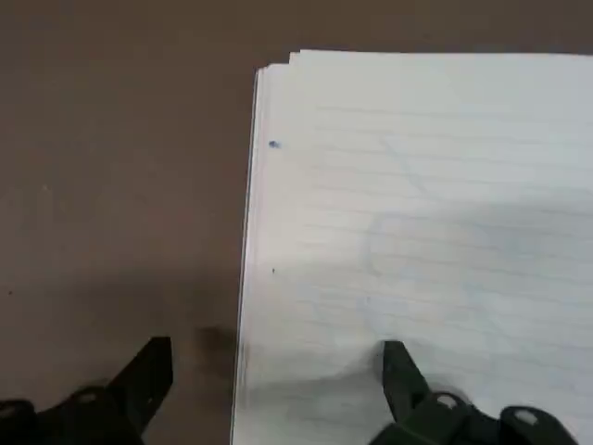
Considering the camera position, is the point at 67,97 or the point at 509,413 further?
the point at 67,97

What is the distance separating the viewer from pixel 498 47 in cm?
13.9

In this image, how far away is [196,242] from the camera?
0.158m

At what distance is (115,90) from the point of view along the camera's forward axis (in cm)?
16.4

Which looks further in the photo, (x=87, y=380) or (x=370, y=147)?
(x=87, y=380)

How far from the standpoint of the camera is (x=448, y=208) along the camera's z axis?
0.460 ft

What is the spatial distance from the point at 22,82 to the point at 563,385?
268mm

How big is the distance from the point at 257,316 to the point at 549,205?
12.3cm

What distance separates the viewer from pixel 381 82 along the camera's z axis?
0.473 feet

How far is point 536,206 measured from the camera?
0.444ft

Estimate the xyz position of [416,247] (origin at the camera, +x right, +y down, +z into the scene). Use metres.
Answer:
(0.047, 0.008, 0.142)

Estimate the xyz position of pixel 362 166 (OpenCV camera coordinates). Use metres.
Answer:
(0.026, -0.025, 0.145)

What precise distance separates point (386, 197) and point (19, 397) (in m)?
0.195

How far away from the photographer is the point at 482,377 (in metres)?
0.138

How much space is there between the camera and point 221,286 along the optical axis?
156mm

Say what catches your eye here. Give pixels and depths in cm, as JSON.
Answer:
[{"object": "page", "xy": [426, 213], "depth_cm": 14.2}]

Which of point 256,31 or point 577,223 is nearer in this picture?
point 577,223

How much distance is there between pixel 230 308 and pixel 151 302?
0.037 m
